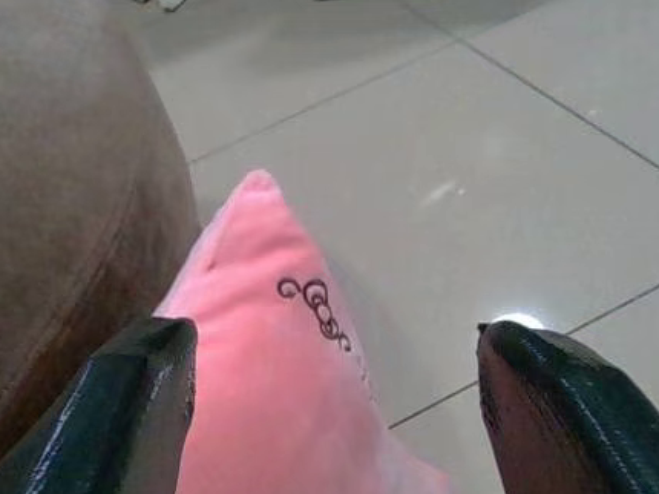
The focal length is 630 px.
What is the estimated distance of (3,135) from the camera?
1.245ft

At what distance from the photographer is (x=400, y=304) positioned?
0.729 meters

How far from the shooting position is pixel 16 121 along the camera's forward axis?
0.391 m

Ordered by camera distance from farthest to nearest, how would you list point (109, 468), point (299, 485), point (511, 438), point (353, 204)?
point (353, 204)
point (299, 485)
point (511, 438)
point (109, 468)

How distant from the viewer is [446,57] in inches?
40.73

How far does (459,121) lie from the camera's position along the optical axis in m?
0.924

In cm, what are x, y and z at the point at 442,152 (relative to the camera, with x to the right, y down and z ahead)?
(15.5, -13.0, 89.2)

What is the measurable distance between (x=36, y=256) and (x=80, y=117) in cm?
12.4

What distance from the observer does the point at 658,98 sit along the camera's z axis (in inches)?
34.37

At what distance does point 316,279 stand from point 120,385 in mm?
265

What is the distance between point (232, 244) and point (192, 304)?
41mm

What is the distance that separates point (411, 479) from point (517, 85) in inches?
27.60

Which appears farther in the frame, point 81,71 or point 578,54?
point 578,54

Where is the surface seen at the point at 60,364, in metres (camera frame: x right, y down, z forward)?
(-0.139, 0.061, 0.313)

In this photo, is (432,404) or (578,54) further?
(578,54)

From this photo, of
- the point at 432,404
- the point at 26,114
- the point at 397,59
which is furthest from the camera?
the point at 397,59

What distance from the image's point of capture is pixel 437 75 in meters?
1.007

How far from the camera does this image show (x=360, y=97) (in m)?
1.014

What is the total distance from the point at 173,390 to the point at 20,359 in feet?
0.829

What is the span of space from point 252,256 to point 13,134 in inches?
7.25

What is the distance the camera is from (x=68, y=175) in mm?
374

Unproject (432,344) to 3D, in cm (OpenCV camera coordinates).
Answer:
(11.1, 10.6, 68.1)

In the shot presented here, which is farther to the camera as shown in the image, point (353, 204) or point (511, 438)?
point (353, 204)
